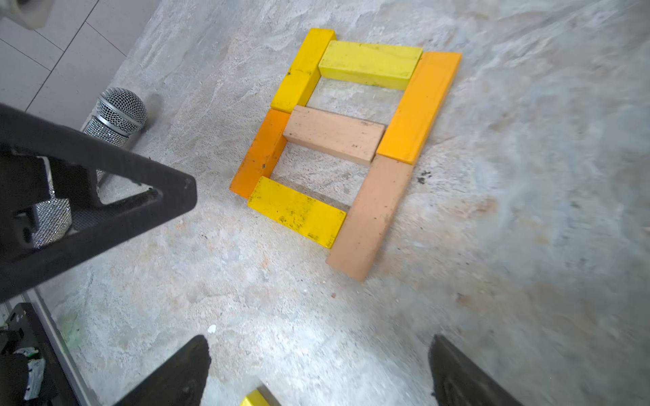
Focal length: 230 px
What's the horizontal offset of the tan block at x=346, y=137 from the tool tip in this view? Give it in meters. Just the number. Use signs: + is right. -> +0.025
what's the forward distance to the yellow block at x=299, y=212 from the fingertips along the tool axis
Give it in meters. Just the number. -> 0.115
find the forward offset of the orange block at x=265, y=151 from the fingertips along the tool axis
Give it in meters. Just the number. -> 0.167
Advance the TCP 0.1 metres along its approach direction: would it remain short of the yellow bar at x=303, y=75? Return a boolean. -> true
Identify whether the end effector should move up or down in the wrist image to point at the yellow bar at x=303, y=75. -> up
